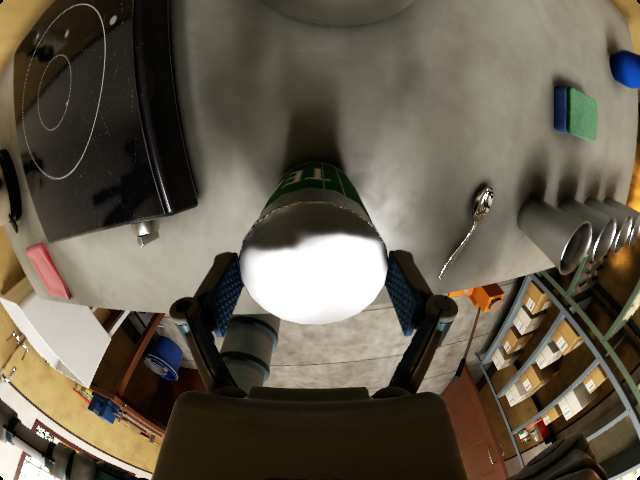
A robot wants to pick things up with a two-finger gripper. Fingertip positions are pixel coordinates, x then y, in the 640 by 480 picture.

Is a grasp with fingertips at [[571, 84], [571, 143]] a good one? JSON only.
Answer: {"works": true}

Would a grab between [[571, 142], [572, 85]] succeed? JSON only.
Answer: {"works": true}

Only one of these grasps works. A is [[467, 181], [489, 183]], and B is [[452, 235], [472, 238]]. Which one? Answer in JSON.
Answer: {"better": "B", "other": "slips"}

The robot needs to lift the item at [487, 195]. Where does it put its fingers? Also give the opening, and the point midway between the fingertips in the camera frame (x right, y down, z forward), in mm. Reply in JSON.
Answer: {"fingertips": [[461, 192], [478, 237]], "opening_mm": 74, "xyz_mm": [185, -29, 252]}

